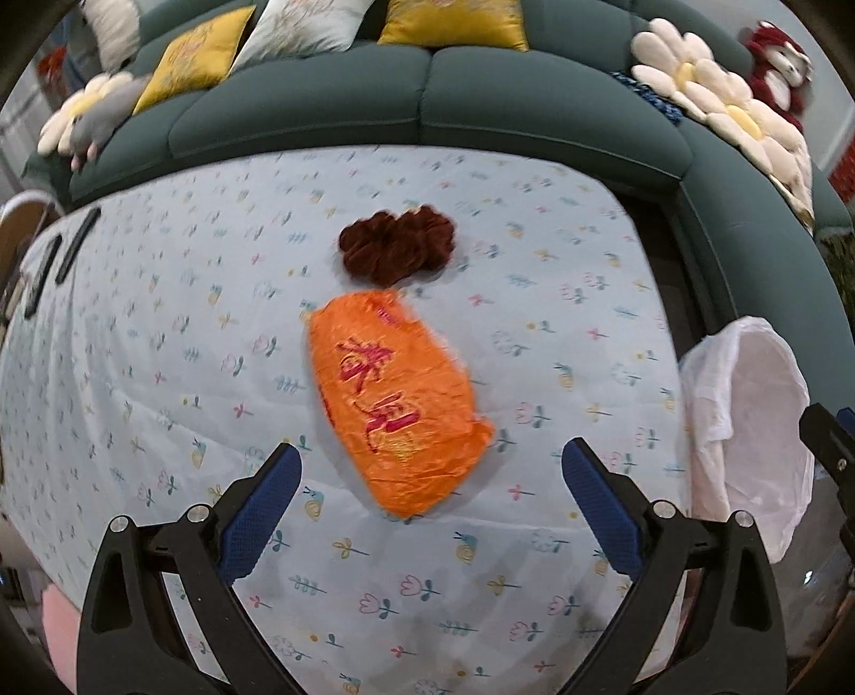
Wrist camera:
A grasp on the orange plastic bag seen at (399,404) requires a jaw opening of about 3 inches.
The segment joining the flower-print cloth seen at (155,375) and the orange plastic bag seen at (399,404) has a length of 9 inches.
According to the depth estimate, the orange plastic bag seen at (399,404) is 7 inches from the camera.
